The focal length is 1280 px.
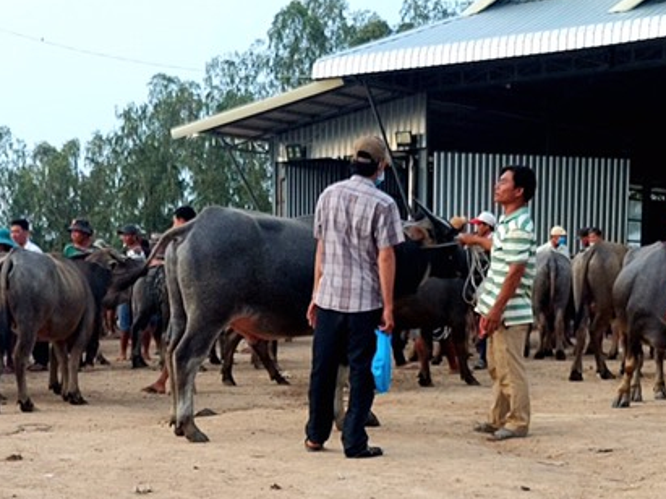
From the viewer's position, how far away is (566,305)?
17.8 metres

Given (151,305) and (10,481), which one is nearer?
(10,481)

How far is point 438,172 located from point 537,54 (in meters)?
4.64

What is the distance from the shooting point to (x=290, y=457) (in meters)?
8.42

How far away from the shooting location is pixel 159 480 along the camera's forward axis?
7.61 m

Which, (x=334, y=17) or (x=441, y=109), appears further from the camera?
(x=334, y=17)

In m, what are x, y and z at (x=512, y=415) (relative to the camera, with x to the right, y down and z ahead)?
(1.31, 1.22, 9.34)

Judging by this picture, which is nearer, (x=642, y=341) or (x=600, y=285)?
(x=642, y=341)

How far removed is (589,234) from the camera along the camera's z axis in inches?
755

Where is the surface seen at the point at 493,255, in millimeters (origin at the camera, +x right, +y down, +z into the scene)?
(1130, 44, 9080)

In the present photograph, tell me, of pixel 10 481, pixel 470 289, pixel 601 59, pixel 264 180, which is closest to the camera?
pixel 10 481

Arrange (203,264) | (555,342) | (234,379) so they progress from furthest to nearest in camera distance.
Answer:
(555,342), (234,379), (203,264)

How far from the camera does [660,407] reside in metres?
11.1

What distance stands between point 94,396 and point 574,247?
16720 mm

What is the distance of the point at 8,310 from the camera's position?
1167cm

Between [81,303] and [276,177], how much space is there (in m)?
16.1

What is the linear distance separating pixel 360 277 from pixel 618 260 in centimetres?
690

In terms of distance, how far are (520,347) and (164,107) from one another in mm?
33517

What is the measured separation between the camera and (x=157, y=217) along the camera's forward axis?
1618 inches

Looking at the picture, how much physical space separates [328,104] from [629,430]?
17062mm

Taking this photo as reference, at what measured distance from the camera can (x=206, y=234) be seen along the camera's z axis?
9386 millimetres

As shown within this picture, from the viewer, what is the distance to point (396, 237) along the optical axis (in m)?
8.61

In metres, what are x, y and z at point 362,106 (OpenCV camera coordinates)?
(0.58, -2.87, 25.98)
